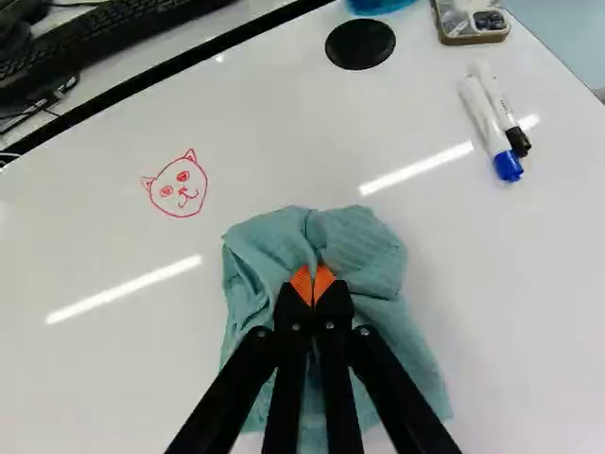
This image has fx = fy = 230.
- To drag the black disc away from the phone, should I pull it leftward in the picture?
= yes
- Within the frame, could more equal-width items be lined up side by side to the right of the phone than to its left?
= no
- Is the claim 'the red cat-face drawing is not on the right side of the photo' correct?
= yes
- If the red cat-face drawing were dragged vertically to the bottom of the photo, would the bottom-right quarter contain it?
= no
